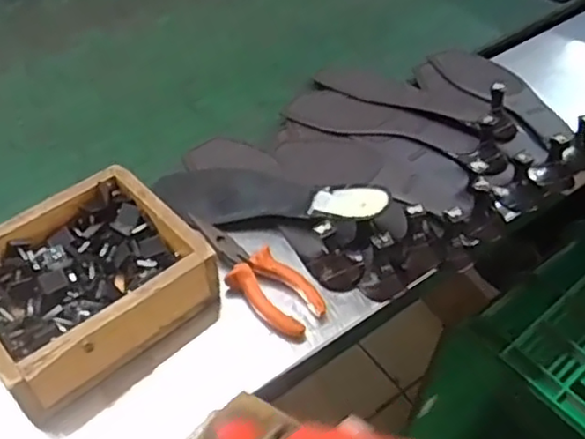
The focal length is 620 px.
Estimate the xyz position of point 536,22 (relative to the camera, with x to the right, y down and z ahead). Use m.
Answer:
(0.354, -0.286, 0.904)

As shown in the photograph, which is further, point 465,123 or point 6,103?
point 6,103

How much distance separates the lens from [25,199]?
2.184 feet

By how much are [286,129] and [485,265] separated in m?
0.656

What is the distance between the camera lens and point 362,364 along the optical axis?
1.401m

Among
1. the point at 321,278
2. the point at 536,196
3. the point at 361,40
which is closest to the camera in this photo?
the point at 321,278

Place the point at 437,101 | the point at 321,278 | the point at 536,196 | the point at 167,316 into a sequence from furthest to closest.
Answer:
the point at 437,101, the point at 536,196, the point at 321,278, the point at 167,316

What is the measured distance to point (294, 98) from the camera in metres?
0.735

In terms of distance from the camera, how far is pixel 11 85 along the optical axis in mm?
775

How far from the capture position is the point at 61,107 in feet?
2.485

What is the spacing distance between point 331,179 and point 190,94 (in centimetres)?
24.6

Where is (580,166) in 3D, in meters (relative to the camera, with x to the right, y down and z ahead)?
(0.306, -0.057, 0.661)

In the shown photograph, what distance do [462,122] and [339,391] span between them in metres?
0.867

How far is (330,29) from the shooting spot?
2.810 ft

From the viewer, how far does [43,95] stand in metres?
0.768

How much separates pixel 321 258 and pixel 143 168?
236mm

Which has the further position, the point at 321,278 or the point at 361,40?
the point at 361,40

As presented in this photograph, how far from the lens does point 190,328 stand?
53.3 cm

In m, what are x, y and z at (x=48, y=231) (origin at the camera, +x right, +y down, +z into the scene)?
(-0.213, 0.010, 0.543)

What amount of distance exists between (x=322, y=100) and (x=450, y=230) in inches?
9.11

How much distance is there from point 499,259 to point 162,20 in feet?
2.412

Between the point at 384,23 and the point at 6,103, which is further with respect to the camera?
the point at 384,23

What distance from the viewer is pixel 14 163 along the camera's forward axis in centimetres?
70.1
